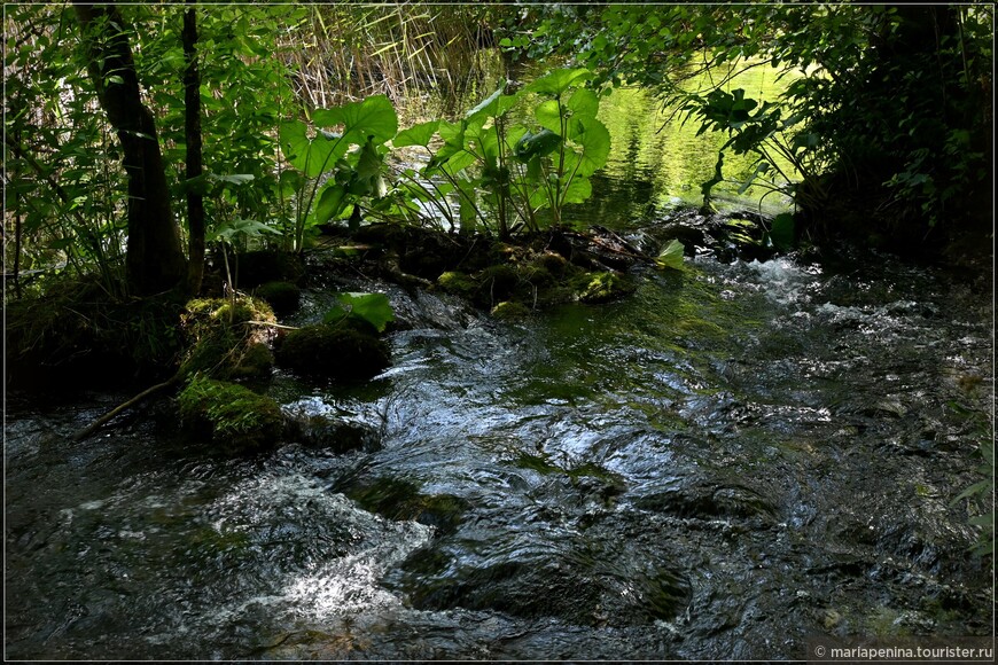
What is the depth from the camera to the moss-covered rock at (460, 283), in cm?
559.8
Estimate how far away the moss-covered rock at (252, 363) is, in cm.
417.2
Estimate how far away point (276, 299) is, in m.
4.805
